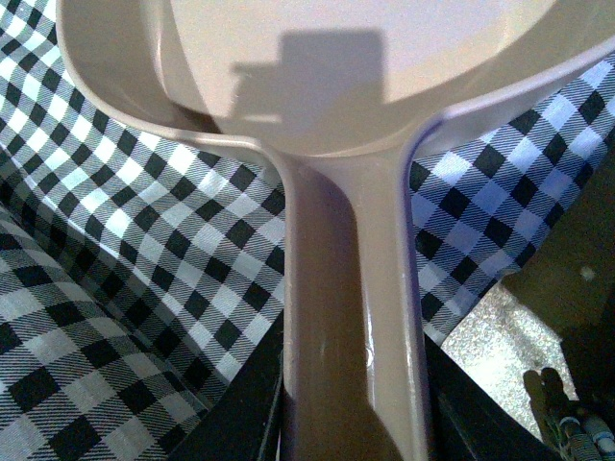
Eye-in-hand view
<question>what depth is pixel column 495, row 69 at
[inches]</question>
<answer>5.9 inches</answer>
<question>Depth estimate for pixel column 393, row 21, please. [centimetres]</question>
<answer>16.8 centimetres</answer>
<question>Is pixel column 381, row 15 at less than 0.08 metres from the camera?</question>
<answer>nope</answer>
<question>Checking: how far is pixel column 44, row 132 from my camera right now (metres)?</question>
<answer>0.205 metres</answer>
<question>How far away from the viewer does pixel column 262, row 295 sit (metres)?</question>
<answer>0.160 metres</answer>
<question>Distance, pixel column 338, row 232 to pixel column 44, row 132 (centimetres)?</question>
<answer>19.4 centimetres</answer>
